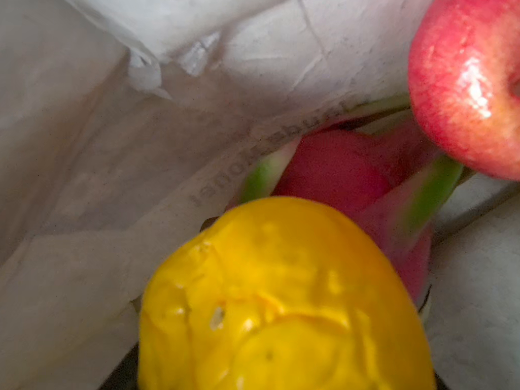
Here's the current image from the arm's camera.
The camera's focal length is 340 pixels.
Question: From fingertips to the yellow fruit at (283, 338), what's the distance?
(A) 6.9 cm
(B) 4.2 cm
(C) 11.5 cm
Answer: B

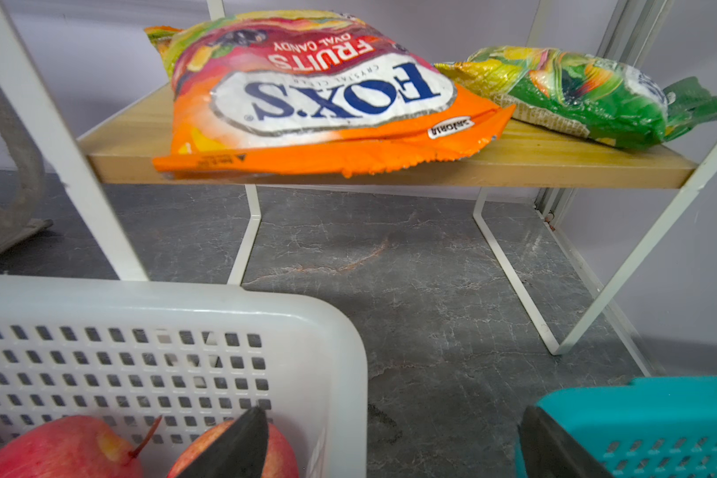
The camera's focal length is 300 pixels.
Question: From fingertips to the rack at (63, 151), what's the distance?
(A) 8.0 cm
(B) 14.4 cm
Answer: B

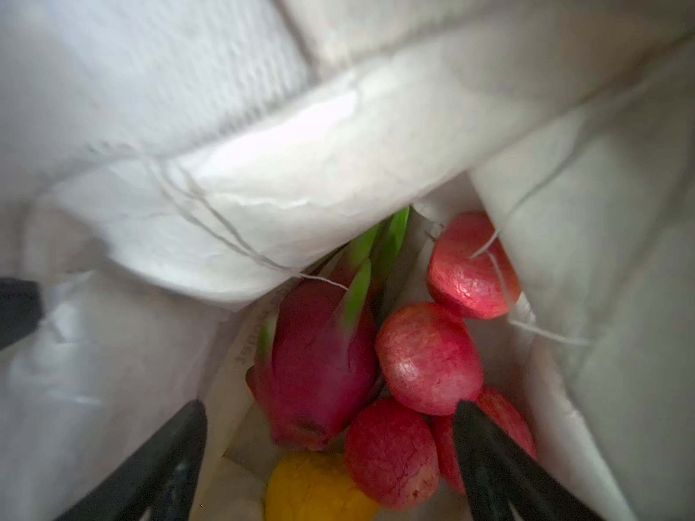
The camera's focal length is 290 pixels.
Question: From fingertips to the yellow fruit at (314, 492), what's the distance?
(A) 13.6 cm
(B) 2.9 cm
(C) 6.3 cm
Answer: A

